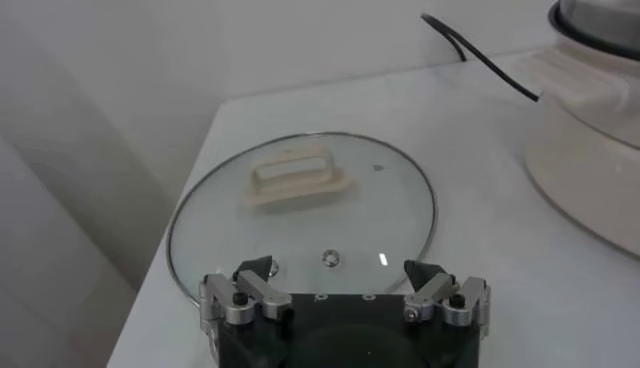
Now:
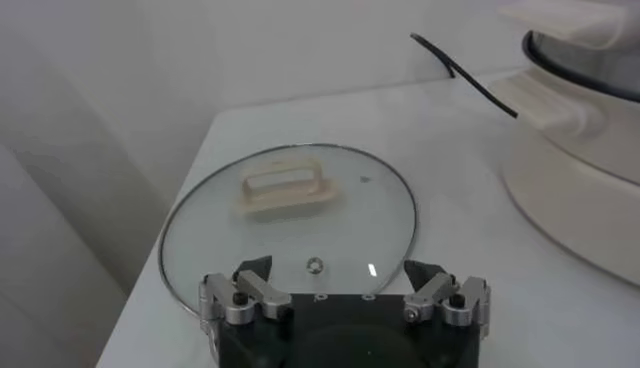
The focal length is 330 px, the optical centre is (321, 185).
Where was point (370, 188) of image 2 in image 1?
[384, 176]
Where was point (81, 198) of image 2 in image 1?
[87, 194]
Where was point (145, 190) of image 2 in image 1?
[151, 184]
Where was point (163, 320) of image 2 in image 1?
[173, 317]
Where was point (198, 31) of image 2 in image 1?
[200, 18]
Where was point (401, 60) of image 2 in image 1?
[411, 44]
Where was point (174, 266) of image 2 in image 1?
[182, 261]
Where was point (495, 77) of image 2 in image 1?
[509, 59]
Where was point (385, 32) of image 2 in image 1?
[394, 14]
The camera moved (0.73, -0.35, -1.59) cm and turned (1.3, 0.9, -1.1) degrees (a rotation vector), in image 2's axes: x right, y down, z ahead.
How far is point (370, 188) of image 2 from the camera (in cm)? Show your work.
Same point in image 1: (384, 176)
Lens distortion: small
Without the rotation = (384, 176) rotated by (-1.3, -0.9, 1.1) degrees = (379, 185)
Parallax in x = 379 - 370 = 9 px, too small to triangulate
Depth by eye ≈ 39.0 cm
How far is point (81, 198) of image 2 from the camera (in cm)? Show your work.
Same point in image 1: (87, 194)
Lens distortion: small
Without the rotation = (87, 194) rotated by (-1.3, -0.9, 1.1) degrees = (79, 197)
Parallax in x = 79 - 81 = -2 px, too small to triangulate
Depth by eye ≈ 71.9 cm
